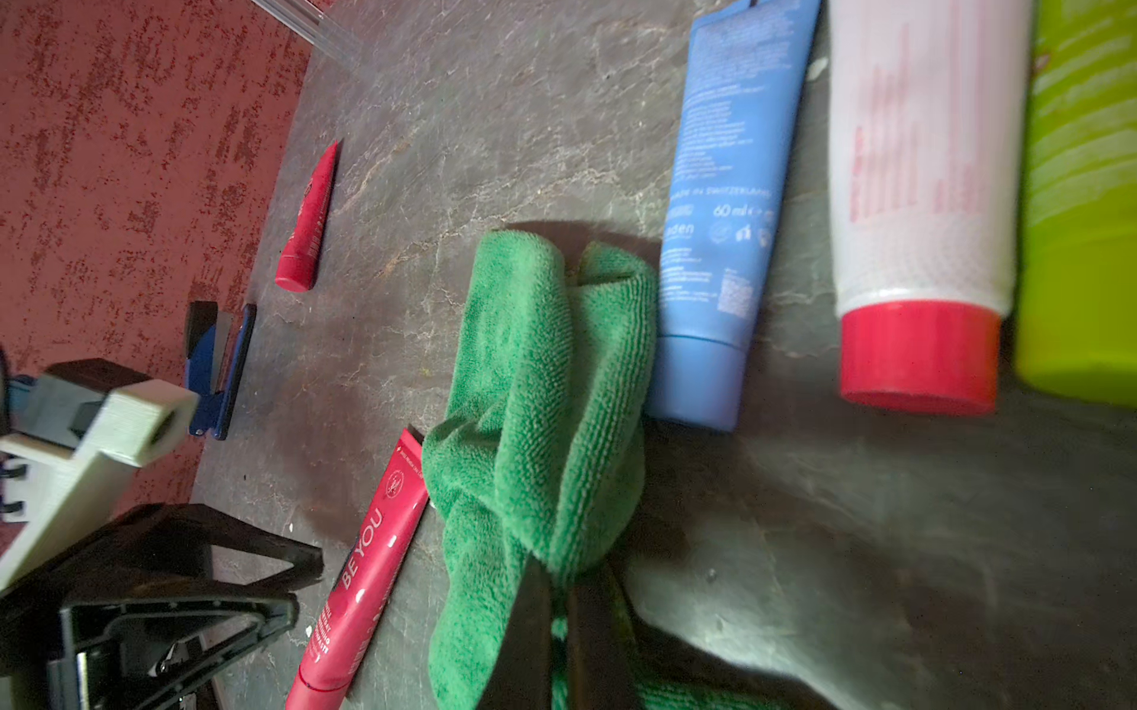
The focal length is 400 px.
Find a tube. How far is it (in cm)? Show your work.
Position in the image: (362, 572)
Edge pixels: (344, 566), (392, 587)
Size in the image = √((392 − 344)² + (587 − 566)²) = 52 px
Physical size ≈ 3.0 cm
Distance from the camera = focal length × physical size ÷ size in the image = 400 × 3.0 ÷ 52 = 23.1 cm
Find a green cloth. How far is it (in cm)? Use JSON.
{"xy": [542, 381], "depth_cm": 11.7}
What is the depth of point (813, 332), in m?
0.121
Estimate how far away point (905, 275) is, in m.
0.087
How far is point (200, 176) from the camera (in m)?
0.549
